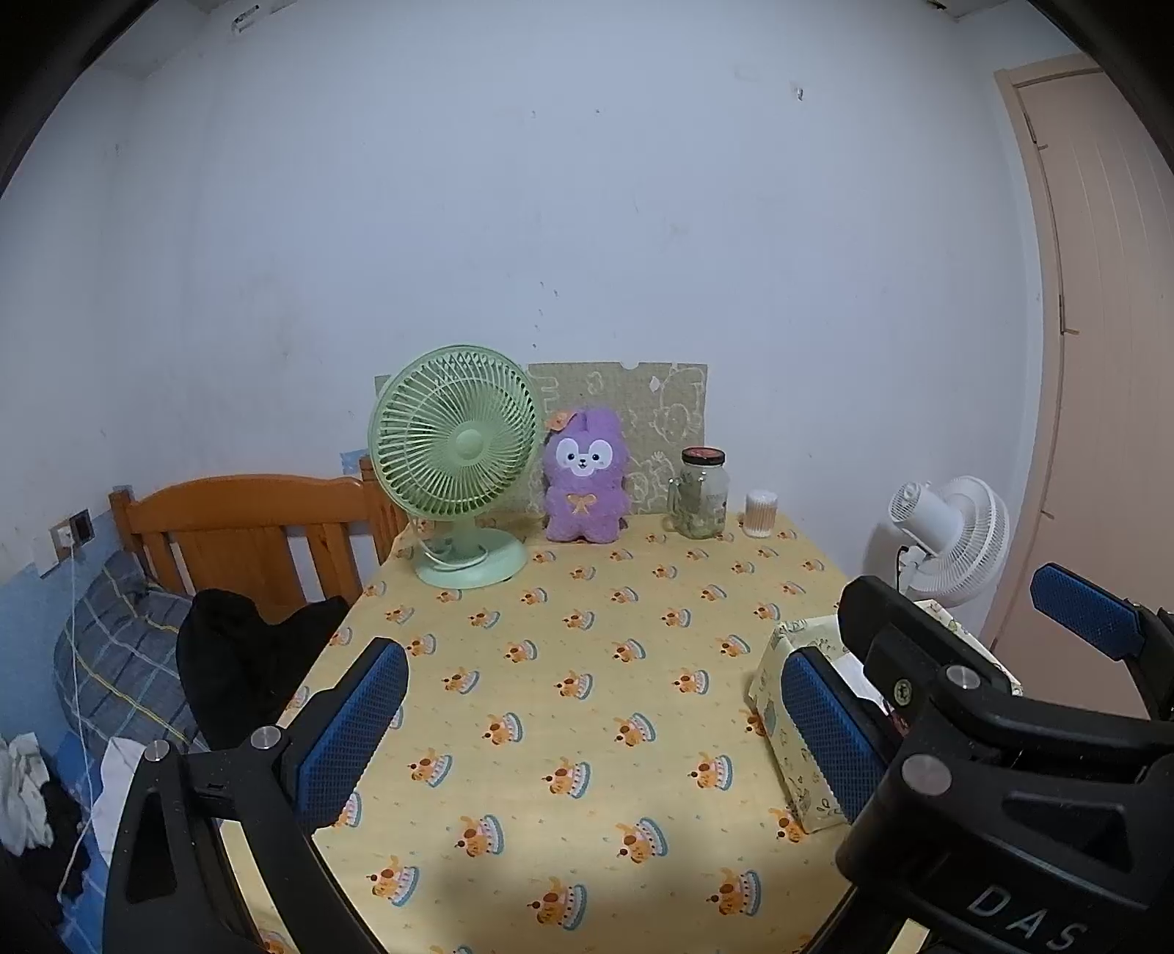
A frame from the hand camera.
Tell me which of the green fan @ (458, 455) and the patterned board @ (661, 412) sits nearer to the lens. The green fan.
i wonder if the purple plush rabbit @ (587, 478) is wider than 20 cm No.
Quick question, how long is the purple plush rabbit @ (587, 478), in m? 0.222 m.
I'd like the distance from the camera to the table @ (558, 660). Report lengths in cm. 46.4 cm.
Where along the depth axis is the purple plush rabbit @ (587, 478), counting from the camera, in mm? 708 mm.
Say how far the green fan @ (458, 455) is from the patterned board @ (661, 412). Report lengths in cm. 41.4 cm.
